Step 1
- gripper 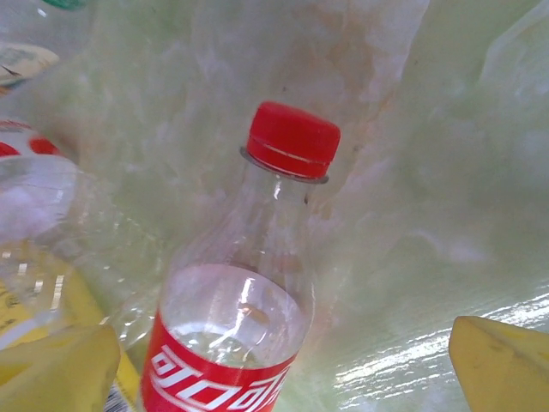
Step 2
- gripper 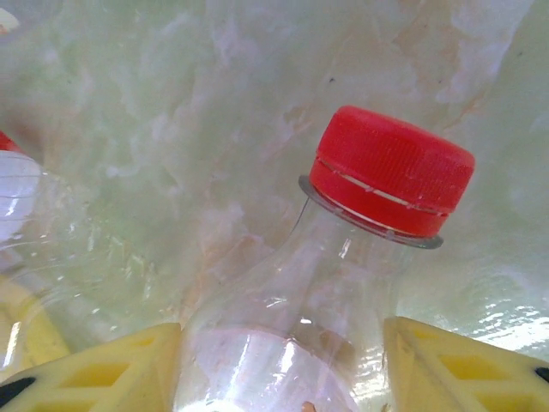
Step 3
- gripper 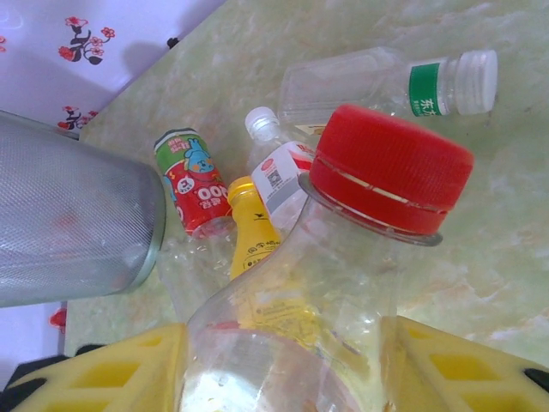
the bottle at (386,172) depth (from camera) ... 2.9 inches
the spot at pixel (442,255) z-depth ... 9.8 inches
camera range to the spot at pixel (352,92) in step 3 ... 10.2 inches
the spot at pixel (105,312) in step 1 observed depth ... 9.1 inches
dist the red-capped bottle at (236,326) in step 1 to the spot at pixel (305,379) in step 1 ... 3.0 inches
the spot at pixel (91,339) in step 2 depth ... 7.3 inches
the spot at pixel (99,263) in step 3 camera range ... 16.1 inches
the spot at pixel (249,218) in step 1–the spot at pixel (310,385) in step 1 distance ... 3.6 inches
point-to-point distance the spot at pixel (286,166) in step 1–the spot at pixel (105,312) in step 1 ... 7.8 inches
